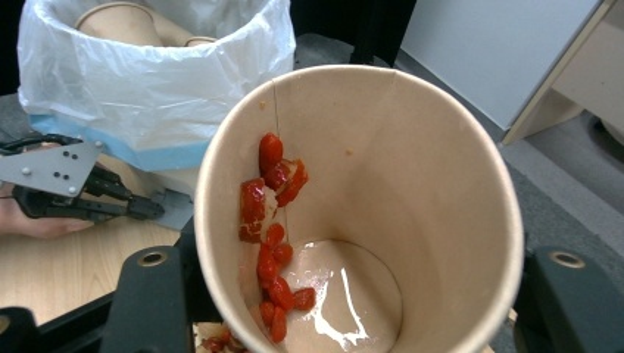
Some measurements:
- Could you check which is nearer to the camera, the spot at column 434, row 241 or the spot at column 47, row 128?
- the spot at column 434, row 241
- How far is the spot at column 612, row 205 to the spot at column 411, row 47?
- about 1.17 m
- Can you estimate how far the spot at column 508, row 44 is from the spot at column 434, row 241?
- about 1.54 m
- What's the 3D distance the spot at column 467, row 62 to the spot at column 536, row 274?
- about 1.69 m
